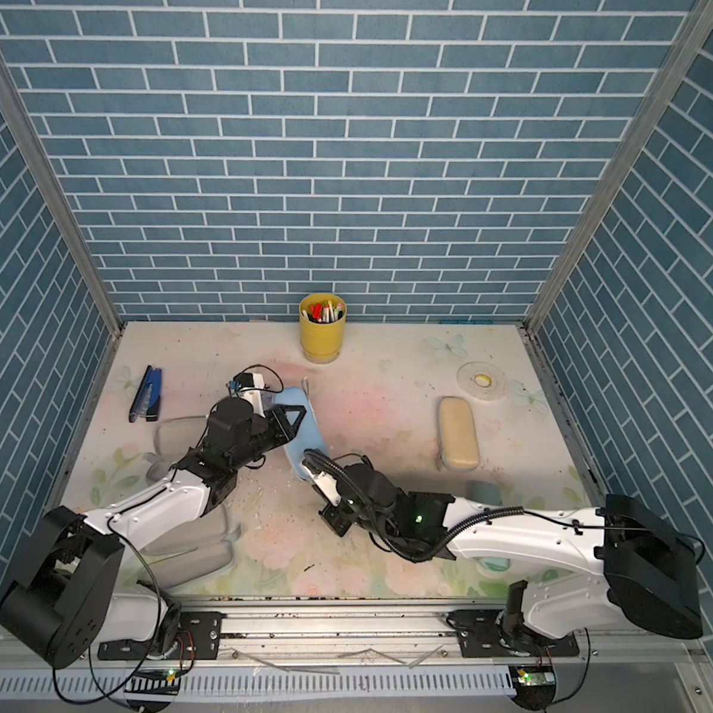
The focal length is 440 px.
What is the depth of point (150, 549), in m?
0.840
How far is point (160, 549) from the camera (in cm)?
83.7
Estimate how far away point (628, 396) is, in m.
0.903
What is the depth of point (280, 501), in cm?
91.6
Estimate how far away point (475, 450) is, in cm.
95.3
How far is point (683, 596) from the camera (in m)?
0.440
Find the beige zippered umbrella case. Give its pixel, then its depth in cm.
(456, 435), 97.3 cm
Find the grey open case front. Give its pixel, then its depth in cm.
(202, 551), 83.9 cm
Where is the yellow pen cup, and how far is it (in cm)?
(324, 346), 112.0 cm
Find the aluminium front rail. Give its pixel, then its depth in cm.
(369, 650), 74.2 cm
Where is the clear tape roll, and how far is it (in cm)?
(480, 380), 111.6 cm
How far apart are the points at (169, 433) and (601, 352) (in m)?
0.987
